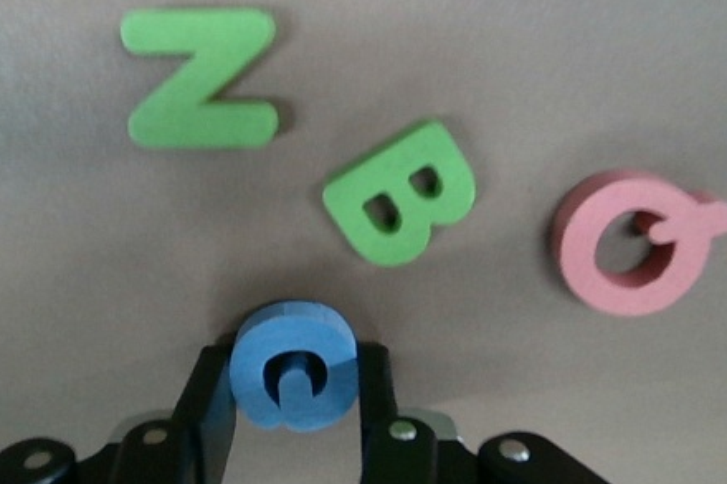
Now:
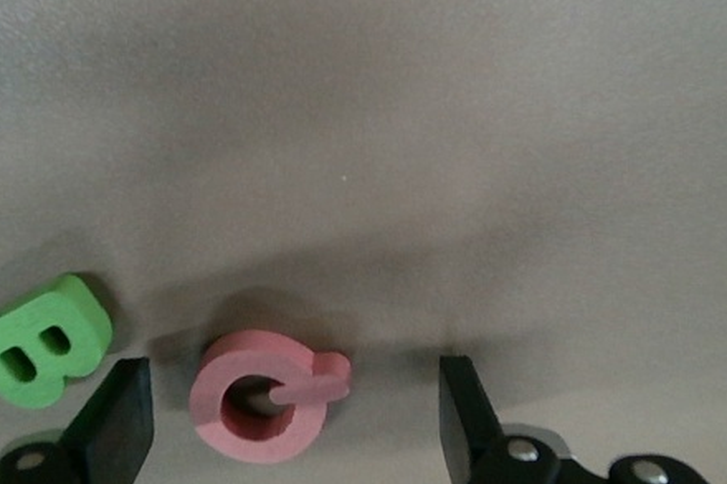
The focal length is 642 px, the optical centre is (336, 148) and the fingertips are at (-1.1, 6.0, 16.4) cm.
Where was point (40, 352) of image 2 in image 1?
[408, 197]
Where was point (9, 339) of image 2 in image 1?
[376, 184]
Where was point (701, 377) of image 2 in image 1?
out of view
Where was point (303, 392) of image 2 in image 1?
[687, 225]
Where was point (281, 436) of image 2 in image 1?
[658, 281]
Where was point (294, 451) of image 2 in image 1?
[671, 298]
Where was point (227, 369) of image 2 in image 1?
[607, 203]
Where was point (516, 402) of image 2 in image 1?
out of view
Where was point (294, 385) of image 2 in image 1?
[679, 218]
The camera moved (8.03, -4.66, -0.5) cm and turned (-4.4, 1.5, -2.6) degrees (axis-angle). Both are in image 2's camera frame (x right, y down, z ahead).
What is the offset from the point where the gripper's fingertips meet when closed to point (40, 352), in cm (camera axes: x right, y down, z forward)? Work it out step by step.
Match in image 1: (408, 197)
Lens distortion: small
Corrected for the turn = (408, 197) rotated by (4.4, -1.5, 2.6) degrees = (390, 150)
Disparity in x = 390 - 40 = 350 px
Pixels from centre = 390 - 336 = 54 px
Depth = (focal length * move right - pixels from centre * move ahead) / disparity = (642 * 8.03 - 54 * (-0.5)) / 350 = (5155.26 - (-27)) / 350 = 5182.26 / 350 = 14.8 cm
Right of the camera = (x - centre x) * depth / focal length = (40 - 336) * 14.8 / 642 = -6.8 cm
Down from the camera = (y - centre y) * depth / focal length = (352 - 148) * 14.8 / 642 = 4.7 cm
From the fingertips = (right, down, depth) - fingertips = (-6.8, 4.7, 14.8) - (-1.1, 6.0, 16.4) = (-5.7, -1.3, -1.6) cm
Would the fingertips close on that exact spot? no
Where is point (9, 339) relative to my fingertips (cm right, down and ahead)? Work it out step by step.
Match in image 1: (376, 184)
Lens distortion: small
Corrected for the turn = (376, 184) rotated by (4.4, -1.5, 2.6) degrees = (359, 136)
Disparity in x = 359 - 9 = 350 px
Pixels from centre = 359 - 336 = 23 px
Depth = (focal length * move right - pixels from centre * move ahead) / disparity = (642 * 8.03 - 23 * (-0.5)) / 350 = (5155.26 - (-11.5)) / 350 = 5166.76 / 350 = 14.8 cm
Right of the camera = (x - centre x) * depth / focal length = (9 - 336) * 14.8 / 642 = -7.5 cm
Down from the camera = (y - centre y) * depth / focal length = (339 - 148) * 14.8 / 642 = 4.4 cm
From the fingertips = (right, down, depth) - fingertips = (-7.5, 4.4, 14.8) - (-1.1, 6.0, 16.4) = (-6.4, -1.6, -1.6) cm
Would the fingertips close on that exact spot? no
